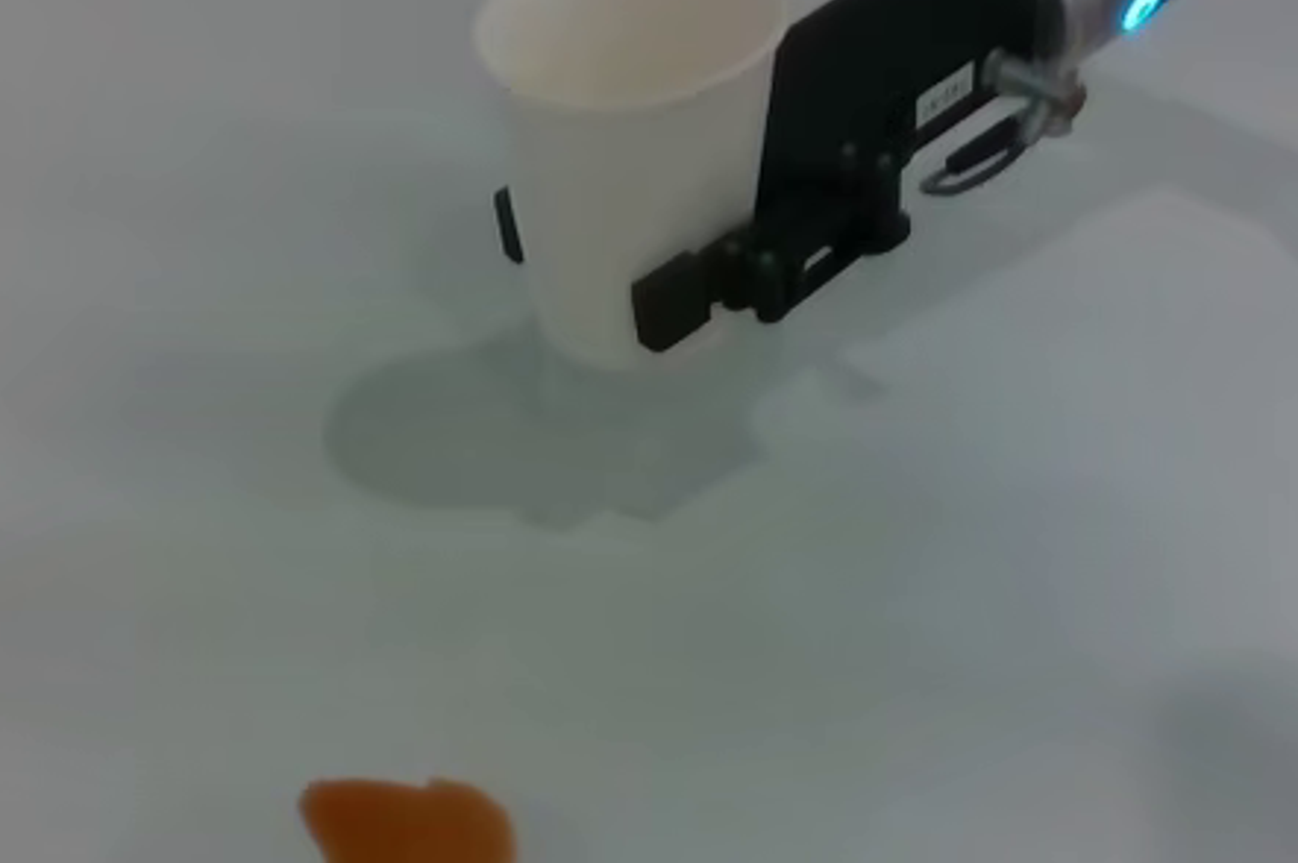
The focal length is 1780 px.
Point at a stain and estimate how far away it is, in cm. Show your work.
Position in the image: (415, 855)
Edge pixels: (324, 854), (515, 854)
Span in pixels = 515 − 324 = 191 px
Physical span ≈ 4.4 cm
Depth = focal length × physical span ÷ span in pixels = 1780 × 4.4 ÷ 191 = 41.0 cm
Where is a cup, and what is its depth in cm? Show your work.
Position in the image: (624, 54)
Edge pixels: (510, 177), (766, 122)
Span in pixels = √((766 − 510)² + (177 − 122)²) = 262 px
Physical span ≈ 6.4 cm
Depth = focal length × physical span ÷ span in pixels = 1780 × 6.4 ÷ 262 = 43.5 cm
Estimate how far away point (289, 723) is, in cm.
43.5
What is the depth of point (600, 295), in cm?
46.1
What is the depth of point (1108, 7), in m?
0.50
